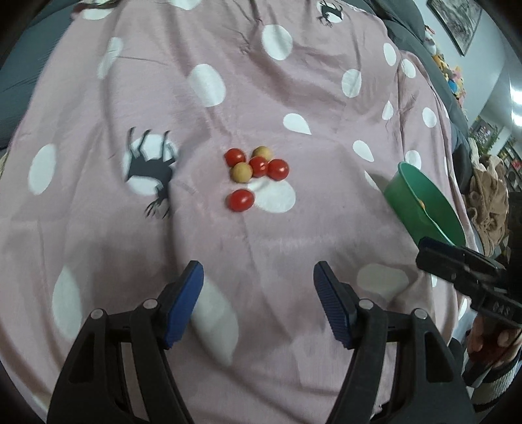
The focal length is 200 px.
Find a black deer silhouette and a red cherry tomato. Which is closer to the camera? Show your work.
Black deer silhouette: pixel (158, 168), depth ~ 20.2 cm
Red cherry tomato: pixel (278, 168), depth ~ 26.6 cm
Compare the depths: 20.2 < 26.6
Closer: black deer silhouette
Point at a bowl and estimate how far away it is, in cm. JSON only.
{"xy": [416, 199], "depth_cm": 21.7}
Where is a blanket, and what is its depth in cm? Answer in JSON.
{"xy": [106, 208], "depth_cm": 16.1}
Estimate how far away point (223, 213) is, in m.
0.217
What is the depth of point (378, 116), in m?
0.447
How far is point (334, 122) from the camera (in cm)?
40.5
